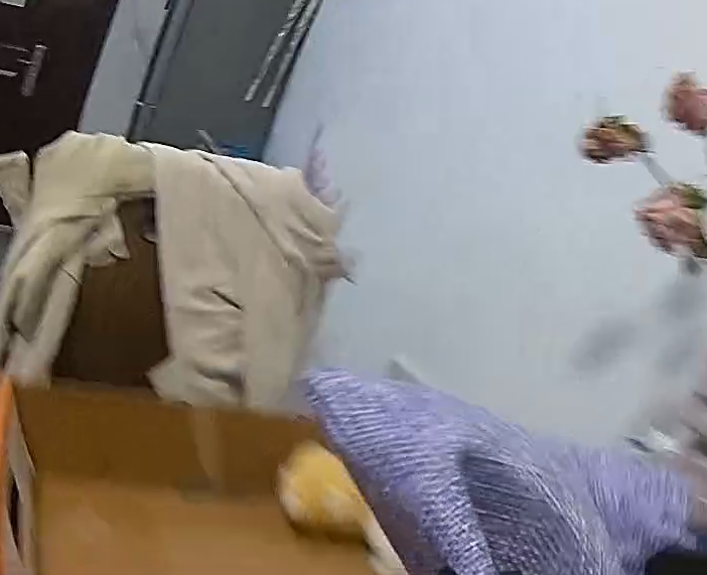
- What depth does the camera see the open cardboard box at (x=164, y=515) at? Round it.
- About 0.5 meters.
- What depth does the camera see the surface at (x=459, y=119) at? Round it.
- About 1.7 meters.
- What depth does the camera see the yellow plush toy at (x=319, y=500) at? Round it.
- About 0.5 meters.
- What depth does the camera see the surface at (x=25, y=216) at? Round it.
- About 1.1 meters.
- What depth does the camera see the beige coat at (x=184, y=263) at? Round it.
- About 1.1 meters.
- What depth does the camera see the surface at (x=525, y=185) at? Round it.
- About 1.4 meters.
